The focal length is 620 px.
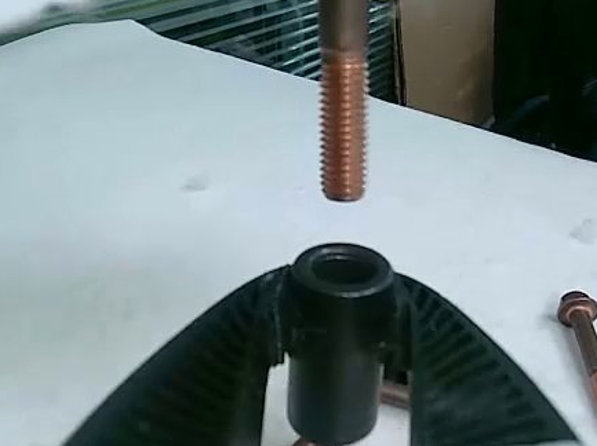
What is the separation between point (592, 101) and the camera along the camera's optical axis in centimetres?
47.0

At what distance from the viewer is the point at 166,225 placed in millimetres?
389

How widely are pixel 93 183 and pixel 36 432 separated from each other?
20.1 centimetres

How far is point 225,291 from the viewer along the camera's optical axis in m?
0.335

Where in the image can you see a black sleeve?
[342, 340]

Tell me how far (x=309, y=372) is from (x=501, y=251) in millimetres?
276

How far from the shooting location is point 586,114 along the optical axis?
489 mm

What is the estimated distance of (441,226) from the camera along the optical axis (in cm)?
38.0

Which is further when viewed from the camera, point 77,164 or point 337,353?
point 77,164

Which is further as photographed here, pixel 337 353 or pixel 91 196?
pixel 91 196

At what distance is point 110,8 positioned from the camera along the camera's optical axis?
0.882m

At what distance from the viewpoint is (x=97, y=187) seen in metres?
0.426

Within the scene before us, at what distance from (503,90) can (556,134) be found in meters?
1.052

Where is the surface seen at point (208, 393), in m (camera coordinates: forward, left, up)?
(0.095, 0.013, -0.025)

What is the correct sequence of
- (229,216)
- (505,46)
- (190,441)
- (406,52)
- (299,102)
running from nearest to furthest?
(190,441)
(229,216)
(299,102)
(406,52)
(505,46)

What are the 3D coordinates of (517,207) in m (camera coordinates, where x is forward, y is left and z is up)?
(0.397, -0.144, 0.010)

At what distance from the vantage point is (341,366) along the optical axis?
4.04 inches

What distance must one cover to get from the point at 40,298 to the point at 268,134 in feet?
0.721
